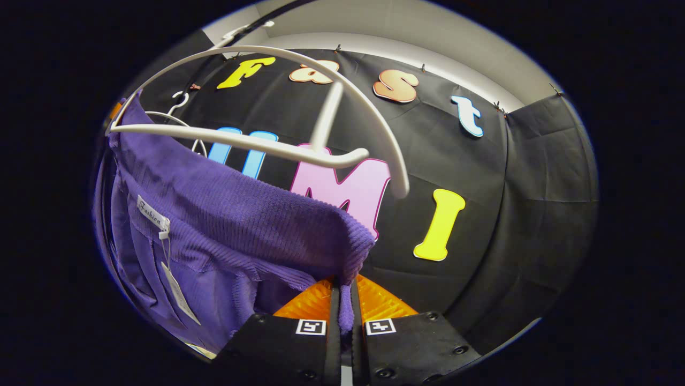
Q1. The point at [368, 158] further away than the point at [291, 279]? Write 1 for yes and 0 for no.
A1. 1

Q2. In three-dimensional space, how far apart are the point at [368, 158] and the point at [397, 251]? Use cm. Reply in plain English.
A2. I'd say 36.2 cm.

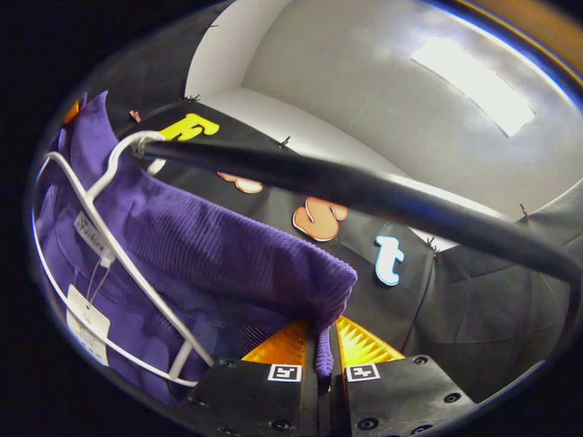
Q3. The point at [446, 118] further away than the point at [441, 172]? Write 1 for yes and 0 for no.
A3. 0

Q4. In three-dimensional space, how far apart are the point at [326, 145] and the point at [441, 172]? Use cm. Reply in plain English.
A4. I'd say 115.3 cm.

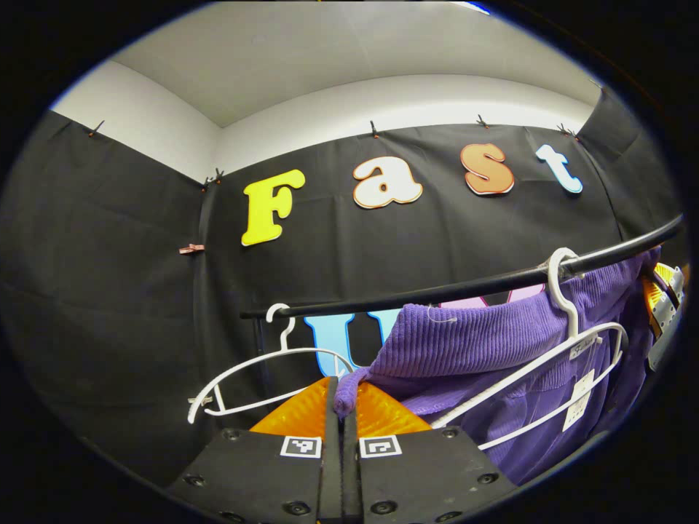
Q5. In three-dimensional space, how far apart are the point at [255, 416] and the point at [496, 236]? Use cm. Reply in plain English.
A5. I'd say 117.6 cm.

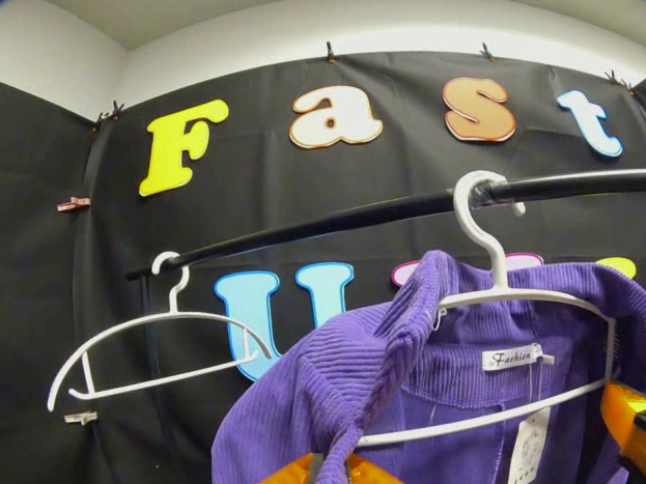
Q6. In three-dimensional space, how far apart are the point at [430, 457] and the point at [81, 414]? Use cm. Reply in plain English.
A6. I'd say 106.3 cm.

